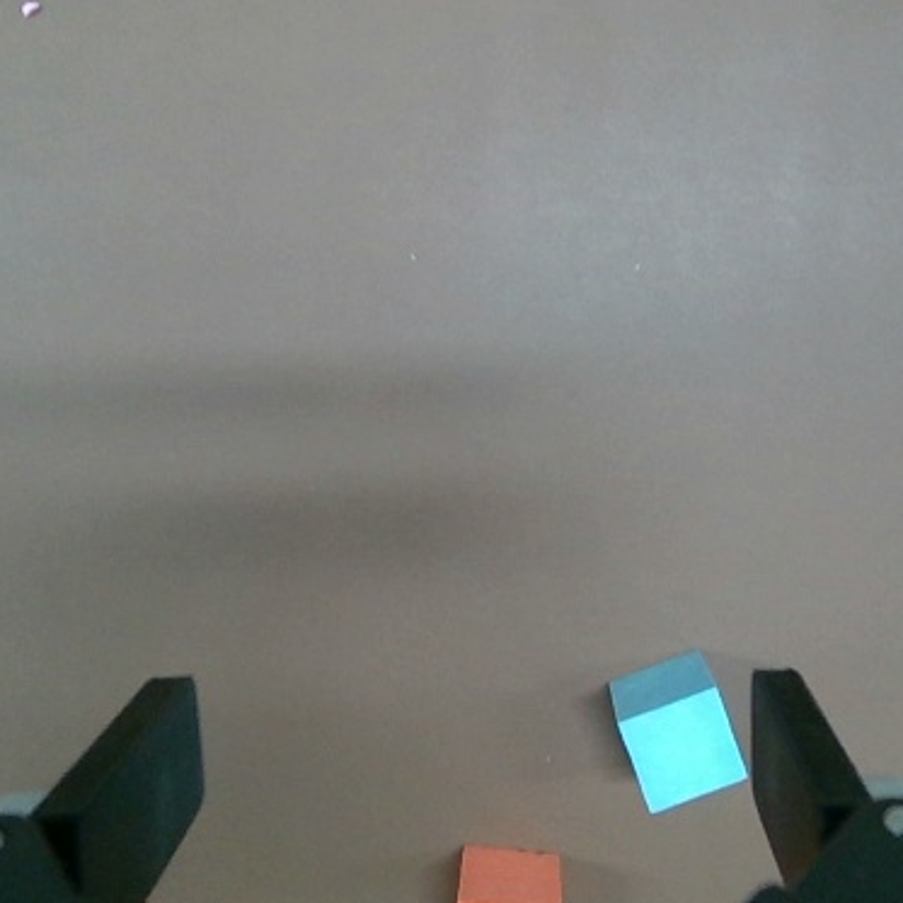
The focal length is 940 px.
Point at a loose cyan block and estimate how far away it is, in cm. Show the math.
Location: (681, 732)
Edges: (625, 751), (726, 712)
Span in the image = sqrt((726 - 625)**2 + (751 - 712)**2) = 108 px
Actual span ~ 6.3 cm
Distance from the camera = focal length * actual span / span in the image = 940 * 6.3 / 108 = 54.8 cm
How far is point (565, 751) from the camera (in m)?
0.593
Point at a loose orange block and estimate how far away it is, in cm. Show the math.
Location: (509, 882)
Edges: (458, 882), (562, 882)
Span in the image = 562 - 458 = 104 px
Actual span ~ 6.3 cm
Distance from the camera = focal length * actual span / span in the image = 940 * 6.3 / 104 = 56.9 cm
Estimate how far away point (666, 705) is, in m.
0.538
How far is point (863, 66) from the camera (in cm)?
56.9
